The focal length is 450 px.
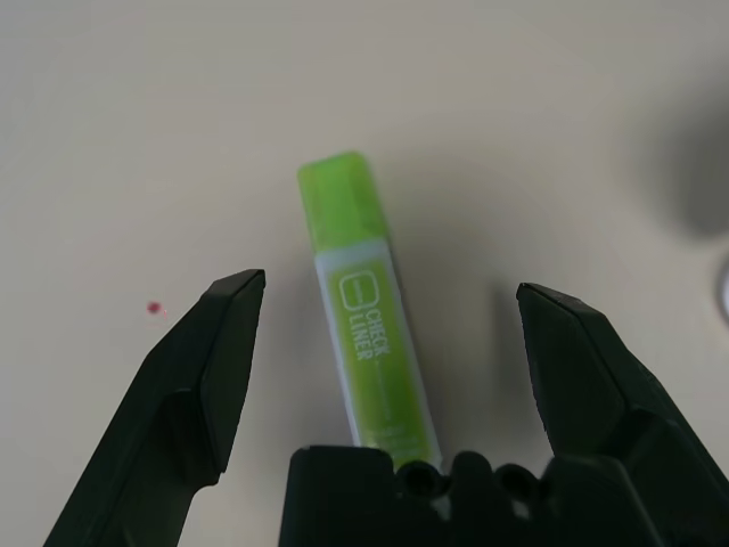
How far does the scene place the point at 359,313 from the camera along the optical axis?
13.8cm

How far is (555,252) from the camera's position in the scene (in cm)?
14.1

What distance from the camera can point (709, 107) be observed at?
139mm

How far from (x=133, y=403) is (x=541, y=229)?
0.404 feet

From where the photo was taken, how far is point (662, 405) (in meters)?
0.074

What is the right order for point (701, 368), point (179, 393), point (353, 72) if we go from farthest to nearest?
point (353, 72) > point (701, 368) > point (179, 393)

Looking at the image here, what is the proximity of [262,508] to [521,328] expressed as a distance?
99 millimetres

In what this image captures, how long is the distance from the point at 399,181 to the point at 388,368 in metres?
0.064

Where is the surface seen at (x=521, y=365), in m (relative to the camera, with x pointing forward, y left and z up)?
(0.136, -0.049, -0.028)

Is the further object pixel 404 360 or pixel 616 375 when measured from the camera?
pixel 404 360

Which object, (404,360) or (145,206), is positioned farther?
(145,206)

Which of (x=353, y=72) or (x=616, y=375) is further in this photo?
(x=353, y=72)

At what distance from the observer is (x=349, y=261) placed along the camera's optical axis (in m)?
0.142

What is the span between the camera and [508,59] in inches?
6.17

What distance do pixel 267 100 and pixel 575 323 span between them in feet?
0.446

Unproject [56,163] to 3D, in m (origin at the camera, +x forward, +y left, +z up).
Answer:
(0.182, 0.124, 0.044)

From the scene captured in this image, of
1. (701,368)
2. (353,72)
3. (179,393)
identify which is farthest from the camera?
(353,72)

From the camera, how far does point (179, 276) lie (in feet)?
0.532

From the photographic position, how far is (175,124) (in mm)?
176

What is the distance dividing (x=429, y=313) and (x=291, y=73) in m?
0.106

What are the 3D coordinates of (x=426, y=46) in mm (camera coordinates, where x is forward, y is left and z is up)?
(164, -24, 83)

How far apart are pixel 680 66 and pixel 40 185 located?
9.39 inches

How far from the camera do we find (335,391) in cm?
14.3
